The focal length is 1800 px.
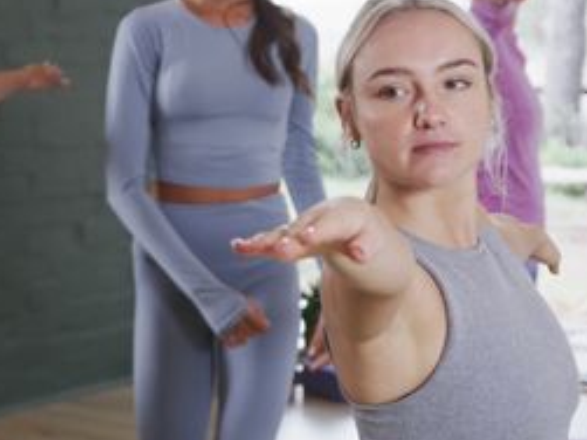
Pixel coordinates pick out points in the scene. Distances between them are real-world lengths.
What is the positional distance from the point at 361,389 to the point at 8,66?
4014 millimetres

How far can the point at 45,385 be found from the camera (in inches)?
232

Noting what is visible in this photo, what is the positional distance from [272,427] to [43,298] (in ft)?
8.83

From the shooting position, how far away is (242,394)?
3251mm

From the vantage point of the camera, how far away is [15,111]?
5706 millimetres

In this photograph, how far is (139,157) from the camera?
3.31 meters

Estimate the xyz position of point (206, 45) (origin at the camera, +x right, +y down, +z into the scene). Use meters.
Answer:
(-0.16, -0.32, 3.35)

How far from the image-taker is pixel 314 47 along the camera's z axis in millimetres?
3515

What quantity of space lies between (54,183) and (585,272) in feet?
5.84

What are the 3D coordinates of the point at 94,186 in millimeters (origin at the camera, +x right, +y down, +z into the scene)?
(-664, -113, 5996)

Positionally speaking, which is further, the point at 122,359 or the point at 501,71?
the point at 122,359

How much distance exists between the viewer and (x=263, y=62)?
3.37 meters

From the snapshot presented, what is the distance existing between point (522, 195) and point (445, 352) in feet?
8.27

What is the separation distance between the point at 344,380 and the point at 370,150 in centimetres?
25

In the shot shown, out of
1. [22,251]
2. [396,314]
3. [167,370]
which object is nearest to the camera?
[396,314]

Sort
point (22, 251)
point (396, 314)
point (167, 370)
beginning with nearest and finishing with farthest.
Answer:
1. point (396, 314)
2. point (167, 370)
3. point (22, 251)

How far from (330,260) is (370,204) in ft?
0.53

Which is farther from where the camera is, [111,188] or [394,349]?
[111,188]

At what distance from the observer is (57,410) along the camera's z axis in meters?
5.78

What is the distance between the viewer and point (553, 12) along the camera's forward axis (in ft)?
19.4

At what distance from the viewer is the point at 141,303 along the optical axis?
338 cm

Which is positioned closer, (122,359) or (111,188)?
(111,188)

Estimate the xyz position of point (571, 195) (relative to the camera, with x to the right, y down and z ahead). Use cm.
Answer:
(92, -8, 599)
